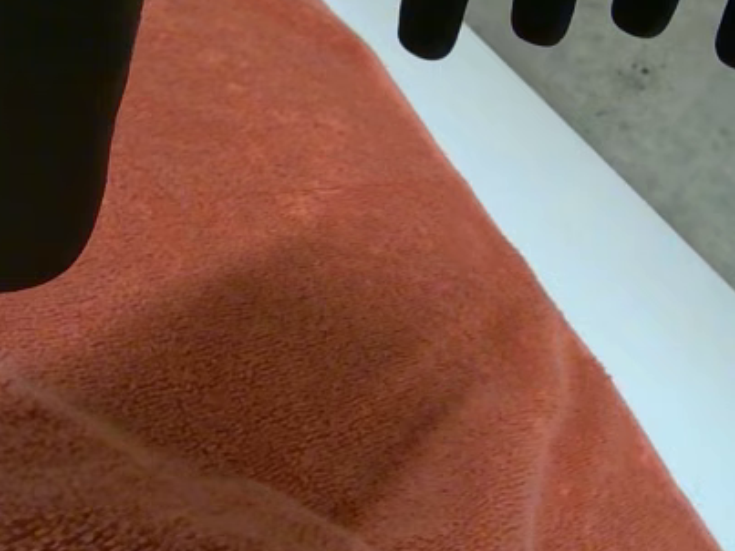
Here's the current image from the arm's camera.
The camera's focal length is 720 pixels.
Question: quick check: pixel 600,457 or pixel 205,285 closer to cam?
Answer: pixel 205,285

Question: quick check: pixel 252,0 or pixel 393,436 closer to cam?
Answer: pixel 393,436

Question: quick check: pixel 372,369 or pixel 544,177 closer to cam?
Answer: pixel 372,369

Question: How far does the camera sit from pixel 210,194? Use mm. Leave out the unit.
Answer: 284

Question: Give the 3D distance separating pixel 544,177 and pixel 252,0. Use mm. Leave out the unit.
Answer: 226

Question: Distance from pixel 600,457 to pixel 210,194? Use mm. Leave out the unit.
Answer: 200

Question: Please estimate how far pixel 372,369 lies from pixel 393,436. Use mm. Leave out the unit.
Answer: 28

